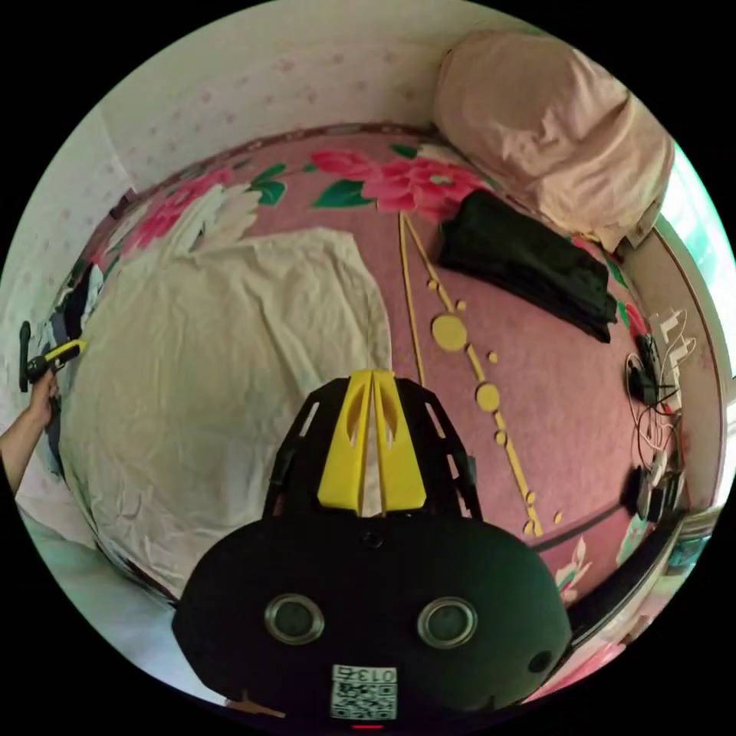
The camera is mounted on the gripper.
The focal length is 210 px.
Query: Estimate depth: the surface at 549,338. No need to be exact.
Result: 11 inches
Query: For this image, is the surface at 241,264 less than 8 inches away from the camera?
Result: nope
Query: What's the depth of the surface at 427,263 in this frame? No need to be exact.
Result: 13 inches
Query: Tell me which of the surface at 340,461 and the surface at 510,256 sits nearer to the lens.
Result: the surface at 340,461
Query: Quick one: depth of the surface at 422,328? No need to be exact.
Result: 11 inches
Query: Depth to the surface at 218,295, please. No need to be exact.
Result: 11 inches
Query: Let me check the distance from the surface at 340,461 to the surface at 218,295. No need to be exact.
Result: 14 inches
